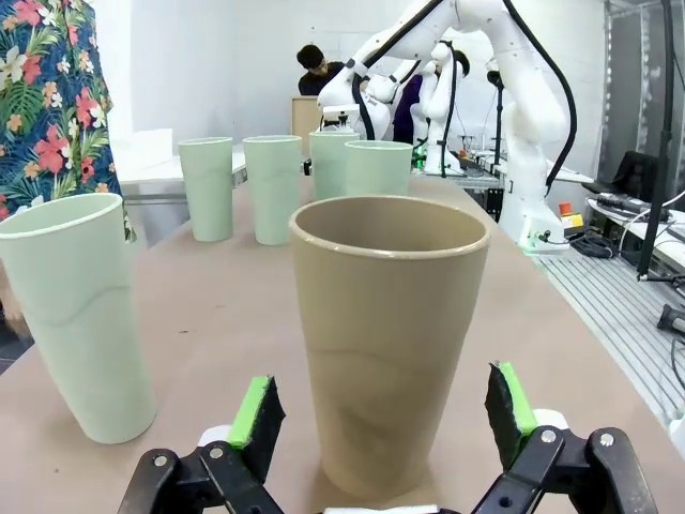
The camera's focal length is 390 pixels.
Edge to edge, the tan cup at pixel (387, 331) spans 7.1 centimetres.
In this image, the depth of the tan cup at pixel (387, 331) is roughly 14.2 centimetres.
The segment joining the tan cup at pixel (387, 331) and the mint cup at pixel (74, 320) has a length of 16.8 centimetres.
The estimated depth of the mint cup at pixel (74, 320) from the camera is 17.7 centimetres.
